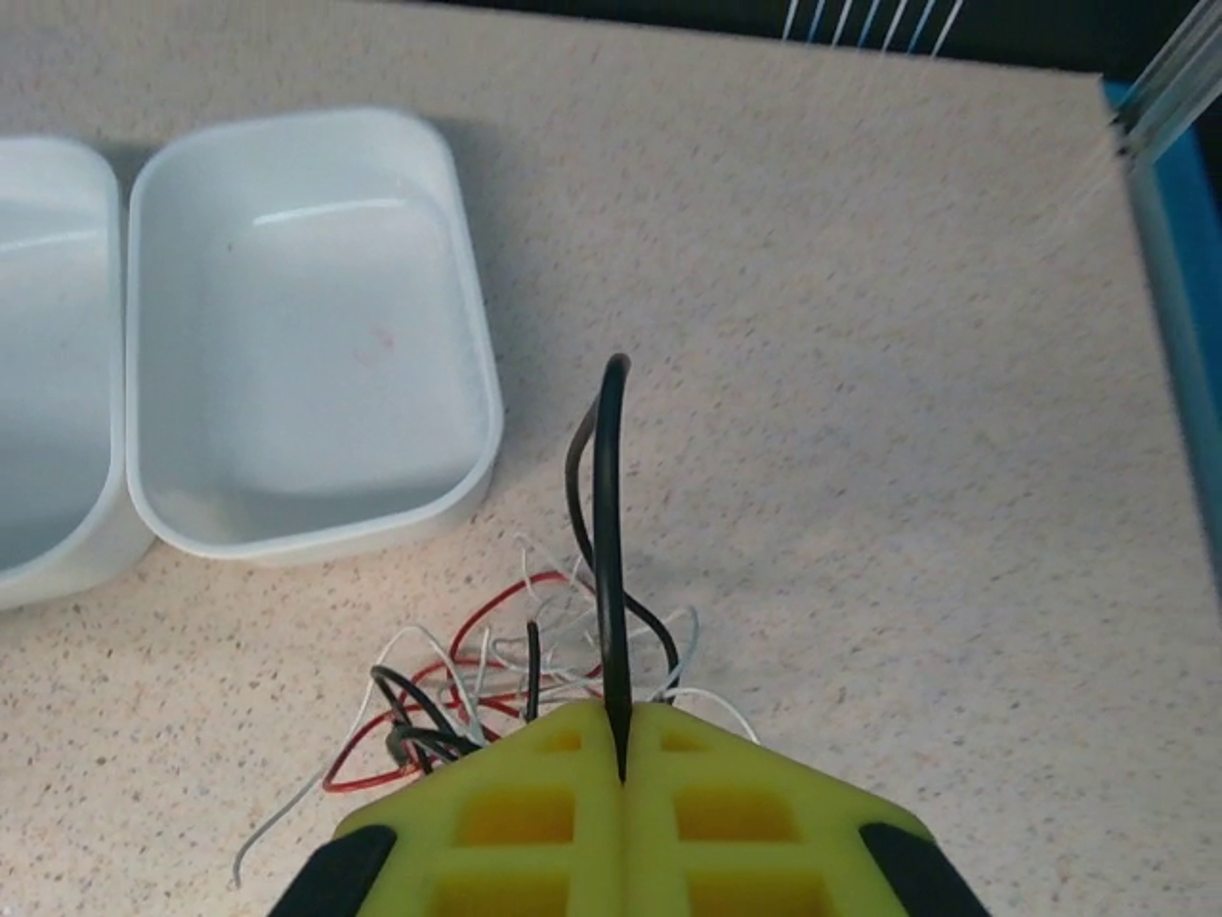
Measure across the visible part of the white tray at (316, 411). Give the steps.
True size ≈ 16.3 cm
Opposite edges: (128, 351), (485, 323)
Apparent size = √((485 - 128)² + (351 - 323)²) = 358 px
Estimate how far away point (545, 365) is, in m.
0.423
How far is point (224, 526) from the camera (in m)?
0.362
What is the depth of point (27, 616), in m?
0.357
